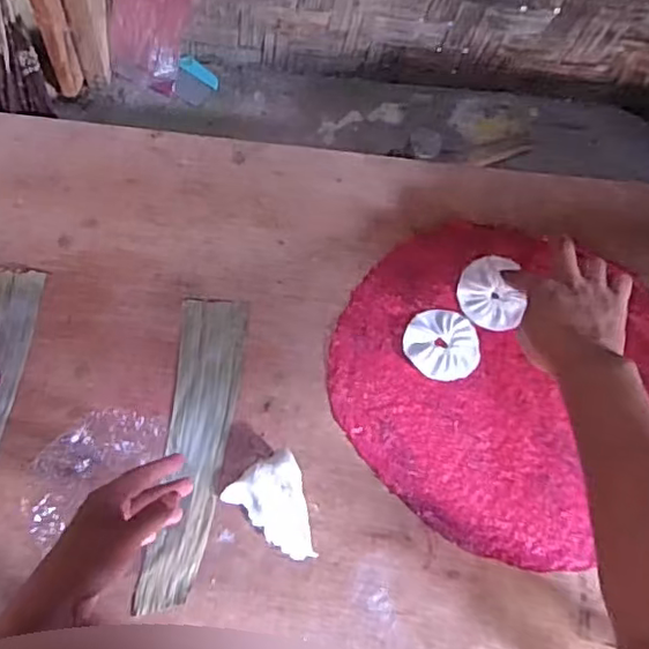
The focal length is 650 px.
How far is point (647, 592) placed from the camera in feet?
1.450

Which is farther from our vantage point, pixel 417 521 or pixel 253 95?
pixel 253 95

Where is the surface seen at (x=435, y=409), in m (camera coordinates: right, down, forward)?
(0.101, 0.084, 0.680)

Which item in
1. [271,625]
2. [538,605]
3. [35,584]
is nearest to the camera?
[35,584]

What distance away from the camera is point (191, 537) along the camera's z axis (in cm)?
59.8

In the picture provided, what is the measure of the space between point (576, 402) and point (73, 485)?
435 millimetres

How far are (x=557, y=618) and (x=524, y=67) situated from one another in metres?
0.626

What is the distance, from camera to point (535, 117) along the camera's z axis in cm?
90.5

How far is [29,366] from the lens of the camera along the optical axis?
623 mm

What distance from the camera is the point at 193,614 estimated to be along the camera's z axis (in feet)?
1.889

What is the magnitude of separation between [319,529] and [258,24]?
1.955 ft

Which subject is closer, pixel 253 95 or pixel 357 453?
pixel 357 453

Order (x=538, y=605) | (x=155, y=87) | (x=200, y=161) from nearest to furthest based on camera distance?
(x=538, y=605) < (x=200, y=161) < (x=155, y=87)

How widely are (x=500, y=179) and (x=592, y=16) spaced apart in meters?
0.211

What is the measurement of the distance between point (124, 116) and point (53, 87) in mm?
95

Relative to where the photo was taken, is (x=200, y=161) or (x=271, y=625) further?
(x=200, y=161)

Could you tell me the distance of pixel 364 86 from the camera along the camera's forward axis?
2.894 feet

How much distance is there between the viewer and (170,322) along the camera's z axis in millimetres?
651

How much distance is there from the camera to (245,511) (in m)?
0.608

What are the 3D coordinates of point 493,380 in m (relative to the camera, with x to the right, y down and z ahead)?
(0.158, 0.056, 0.696)

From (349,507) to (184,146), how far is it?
1.391ft

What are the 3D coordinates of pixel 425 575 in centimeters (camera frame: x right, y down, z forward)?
(8.4, 23.0, 63.1)

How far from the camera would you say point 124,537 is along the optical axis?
1.508 ft
